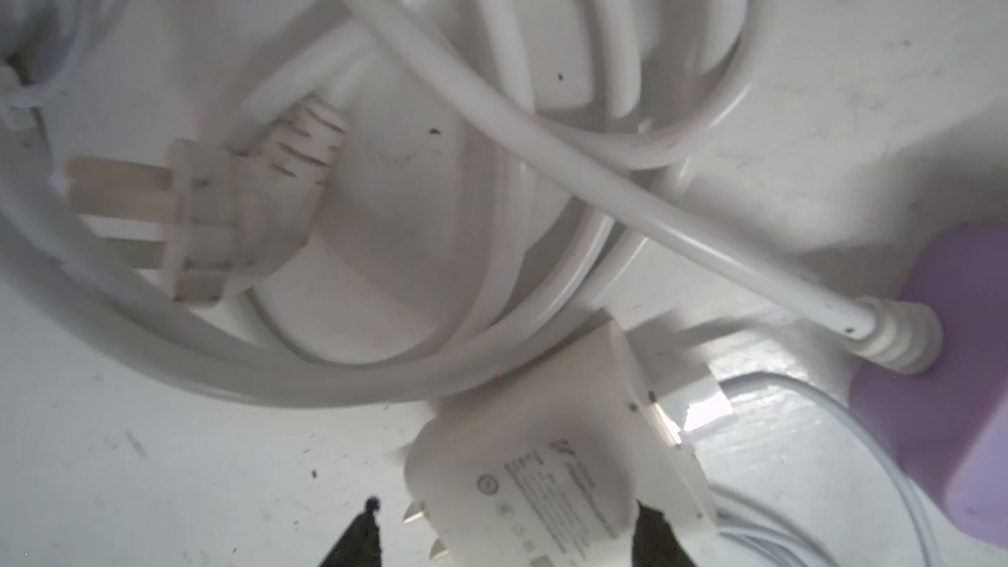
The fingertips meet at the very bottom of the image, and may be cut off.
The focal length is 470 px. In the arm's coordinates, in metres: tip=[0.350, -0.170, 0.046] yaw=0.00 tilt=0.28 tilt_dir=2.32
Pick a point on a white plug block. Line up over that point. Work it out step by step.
White plug block: at (534, 469)
Spot straight below the gripper: (507, 492)
Gap right in the image: about 0.006 m
Gap up in the image: about 0.007 m
Image right, in the arm's axes = (cos(yaw), sin(yaw)) = (cos(0.00), sin(0.00)) = (1.000, 0.000)
Image up, in the arm's axes = (-sin(yaw), cos(yaw)) = (0.000, 1.000)
Move = gap right * image right + gap up * image up = 0.006 * (1.000, 0.000) + 0.007 * (0.000, 1.000) = (0.006, 0.007) m
New position = tip + move = (0.350, -0.170) + (0.006, 0.007) = (0.356, -0.163) m
Length of the move = sqrt(0.006^2 + 0.007^2) = 0.009 m
Lined up already (within 0.02 m)? 0.009 < 0.02, so yes
